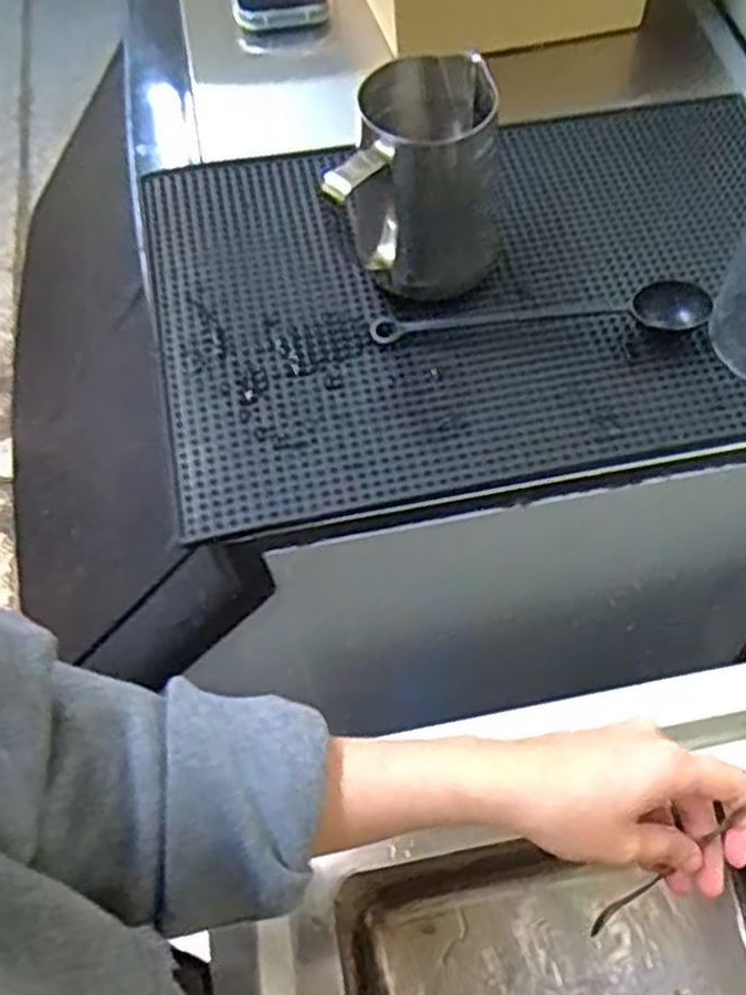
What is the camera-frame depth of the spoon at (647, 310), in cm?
52.2
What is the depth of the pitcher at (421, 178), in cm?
50.2
